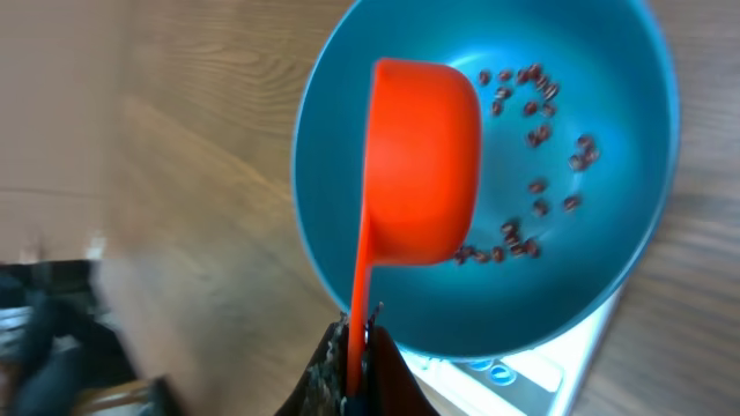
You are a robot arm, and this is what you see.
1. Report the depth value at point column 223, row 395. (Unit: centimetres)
45.0 centimetres.
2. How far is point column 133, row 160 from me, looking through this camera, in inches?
26.8 inches.
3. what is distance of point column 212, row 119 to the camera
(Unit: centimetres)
48.8 centimetres.
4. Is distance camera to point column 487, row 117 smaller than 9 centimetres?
No.
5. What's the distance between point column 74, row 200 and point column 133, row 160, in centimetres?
20.0 centimetres.
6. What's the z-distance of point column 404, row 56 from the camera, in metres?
0.205 metres.
